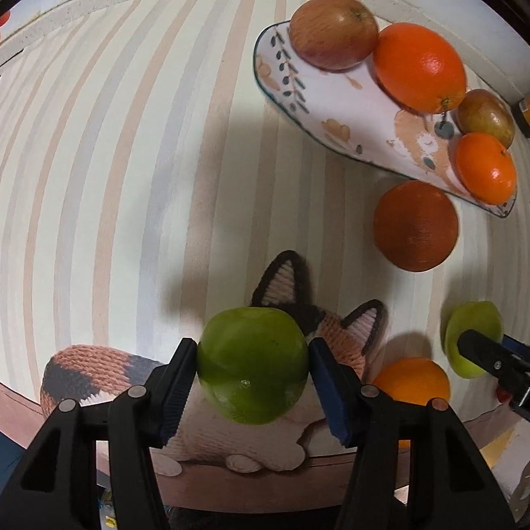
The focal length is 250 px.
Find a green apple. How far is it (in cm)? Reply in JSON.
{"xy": [252, 352], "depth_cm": 9.2}
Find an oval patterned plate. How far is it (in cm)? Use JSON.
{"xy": [345, 111], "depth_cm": 13.8}
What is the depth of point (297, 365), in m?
0.10
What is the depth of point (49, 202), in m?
0.14
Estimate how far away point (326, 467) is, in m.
0.15
